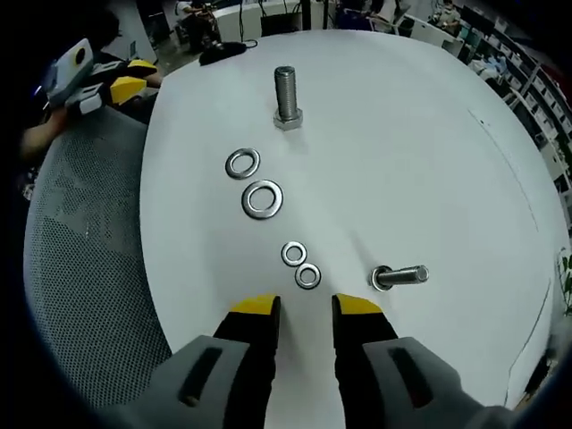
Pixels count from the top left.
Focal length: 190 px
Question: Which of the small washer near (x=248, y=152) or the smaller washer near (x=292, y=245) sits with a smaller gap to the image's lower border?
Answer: the smaller washer

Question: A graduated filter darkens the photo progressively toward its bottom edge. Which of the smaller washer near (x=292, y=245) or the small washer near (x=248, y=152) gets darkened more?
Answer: the smaller washer

